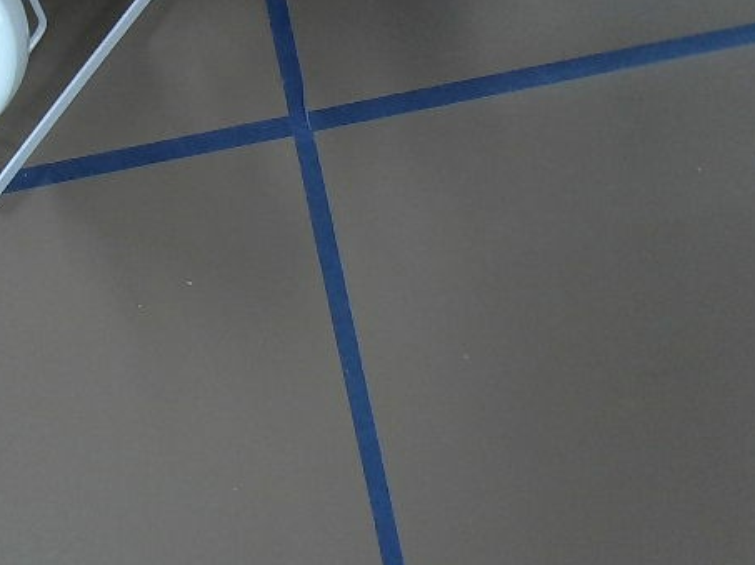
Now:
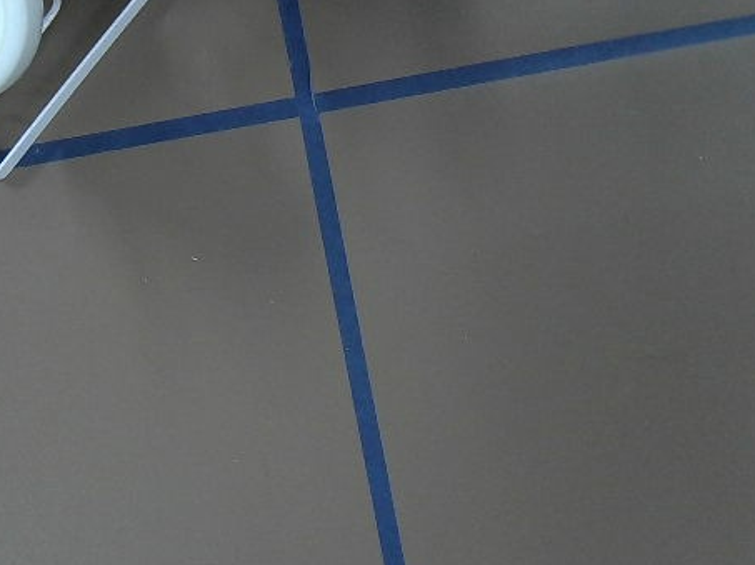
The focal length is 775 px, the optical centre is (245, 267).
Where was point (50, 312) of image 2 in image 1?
[42, 341]
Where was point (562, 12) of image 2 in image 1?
[557, 25]
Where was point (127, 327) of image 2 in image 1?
[121, 354]
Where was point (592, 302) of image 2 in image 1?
[592, 318]
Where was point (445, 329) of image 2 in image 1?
[445, 348]
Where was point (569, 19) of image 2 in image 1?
[564, 31]
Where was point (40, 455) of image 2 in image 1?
[35, 488]
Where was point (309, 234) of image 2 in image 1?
[305, 255]
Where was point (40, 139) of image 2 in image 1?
[28, 163]
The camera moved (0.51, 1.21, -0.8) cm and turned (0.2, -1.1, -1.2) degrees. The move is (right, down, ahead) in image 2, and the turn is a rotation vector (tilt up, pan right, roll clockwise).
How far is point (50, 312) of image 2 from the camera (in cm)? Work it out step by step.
Match in image 1: (42, 341)
Lens distortion: small
Corrected for the turn = (42, 341) rotated by (-0.2, 1.1, 1.2) degrees = (56, 339)
Disparity in y = 339 - 312 = 27 px
Pixels from centre = 339 - 267 = 72 px
Depth = (focal length * move down - pixels from centre * move ahead) / disparity = (775 * 1.21 - 72 * (-0.8)) / 27 = (937.75 - (-57.6)) / 27 = 995.35 / 27 = 36.9 cm
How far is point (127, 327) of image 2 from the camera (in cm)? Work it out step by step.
Match in image 1: (121, 354)
Lens distortion: small
Corrected for the turn = (121, 354) rotated by (-0.2, 1.1, 1.2) degrees = (134, 354)
Disparity in y = 354 - 327 = 27 px
Pixels from centre = 354 - 267 = 87 px
Depth = (focal length * move down - pixels from centre * move ahead) / disparity = (775 * 1.21 - 87 * (-0.8)) / 27 = (937.75 - (-69.6)) / 27 = 1007.35 / 27 = 37.3 cm
